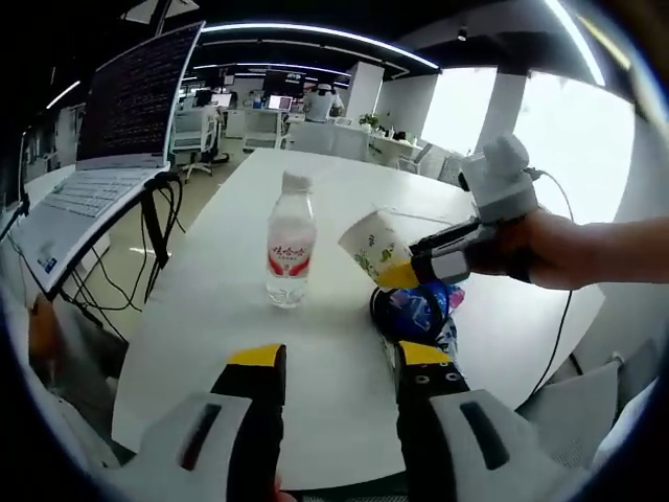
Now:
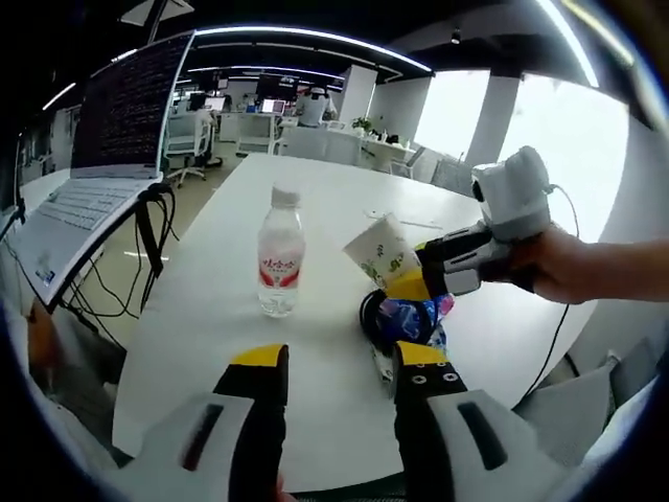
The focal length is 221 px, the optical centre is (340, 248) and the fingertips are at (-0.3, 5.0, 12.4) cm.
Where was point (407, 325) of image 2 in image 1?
[417, 317]
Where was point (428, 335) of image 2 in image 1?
[439, 327]
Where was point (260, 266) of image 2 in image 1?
[269, 253]
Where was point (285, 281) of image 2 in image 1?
[295, 270]
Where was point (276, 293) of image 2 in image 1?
[285, 282]
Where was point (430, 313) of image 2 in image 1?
[441, 305]
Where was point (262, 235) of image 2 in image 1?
[272, 221]
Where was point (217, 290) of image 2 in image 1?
[223, 282]
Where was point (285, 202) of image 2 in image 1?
[297, 187]
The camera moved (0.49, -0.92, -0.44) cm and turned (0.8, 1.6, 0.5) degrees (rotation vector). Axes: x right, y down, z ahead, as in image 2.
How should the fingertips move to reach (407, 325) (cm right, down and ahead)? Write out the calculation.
Match in image 1: (417, 317)
Lens distortion: small
With the camera's turn undone = (417, 317) rotated by (-0.8, -1.6, -0.5) degrees = (411, 319)
Disparity in y = 319 - 325 = -6 px, too small to triangulate
Estimated depth ≈ 28.9 cm
Right of the camera ≈ 9.4 cm
Down from the camera ≈ 10.9 cm
Offset = (right, down, depth) - fingertips = (9.4, 10.9, 28.9) - (-0.3, 5.0, 12.4) = (9.7, 5.9, 16.5) cm
If I closed now, would that point be between the fingertips? no
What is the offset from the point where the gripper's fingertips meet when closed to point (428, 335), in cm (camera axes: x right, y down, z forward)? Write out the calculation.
Match in image 1: (439, 327)
Lens distortion: too large to triangulate
Estimated depth ≈ 27.2 cm
Right of the camera ≈ 12.1 cm
Down from the camera ≈ 11.9 cm
Offset = (right, down, depth) - fingertips = (12.1, 11.9, 27.2) - (-0.3, 5.0, 12.4) = (12.4, 6.9, 14.8) cm
If I closed now, would that point be between the fingertips? no
